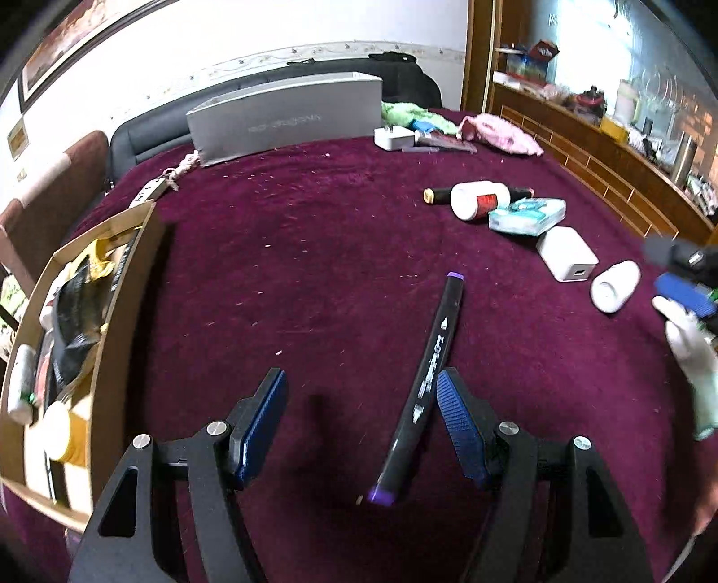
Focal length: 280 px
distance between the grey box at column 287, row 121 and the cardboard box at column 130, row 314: 31.9 centimeters
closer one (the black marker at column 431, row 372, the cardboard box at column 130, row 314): The black marker
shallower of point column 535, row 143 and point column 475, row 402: Point column 475, row 402
